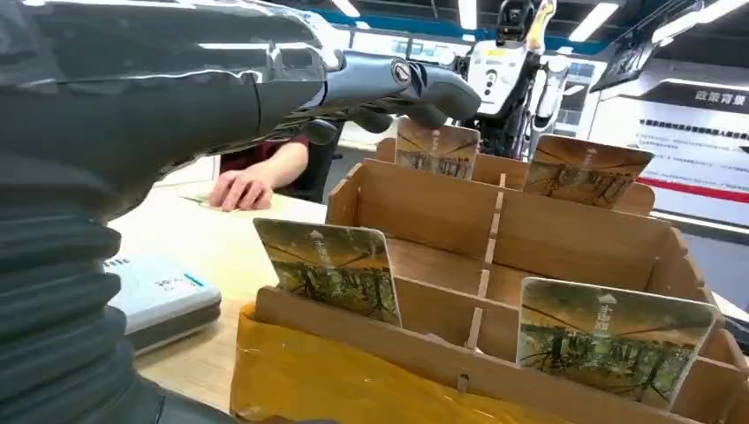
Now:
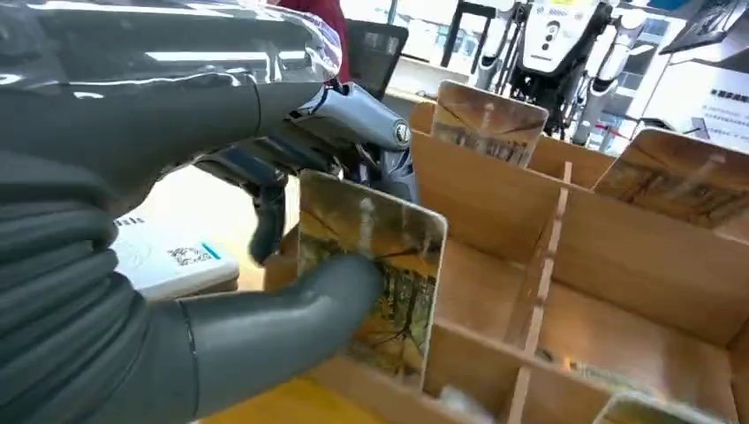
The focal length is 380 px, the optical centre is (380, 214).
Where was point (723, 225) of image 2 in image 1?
[615, 203]
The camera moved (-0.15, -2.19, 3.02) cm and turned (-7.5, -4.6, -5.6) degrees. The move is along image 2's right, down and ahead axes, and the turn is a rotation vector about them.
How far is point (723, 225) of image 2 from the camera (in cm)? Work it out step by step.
Same point in image 1: (615, 203)
Lens distortion: small
With the camera's turn undone = (615, 203) rotated by (7.5, 4.6, 5.6) degrees = (664, 177)
Parallax in x = 664 - 723 = -59 px
Pixels from centre = 664 - 380 = 284 px
Depth = (focal length * move right - pixels from centre * move ahead) / parallax = (380 * (-0.15) - 284 * 3.02) / (-59) = (-57 - 857.68) / (-59) = -914.68 / (-59) = 15.5 cm
